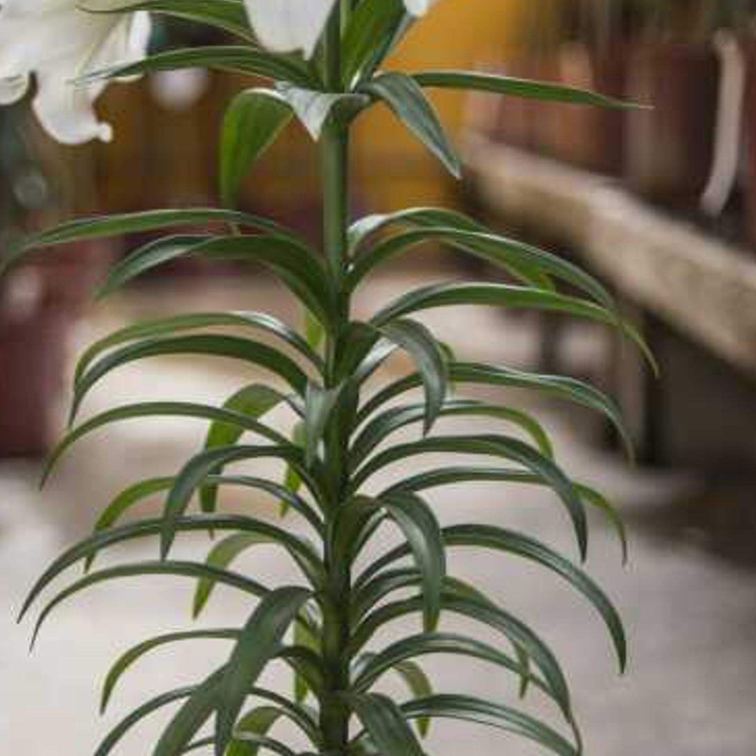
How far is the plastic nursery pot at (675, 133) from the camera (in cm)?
489.8
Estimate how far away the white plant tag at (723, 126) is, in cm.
411.3
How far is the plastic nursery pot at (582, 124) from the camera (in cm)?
607.0
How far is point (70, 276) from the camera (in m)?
6.387
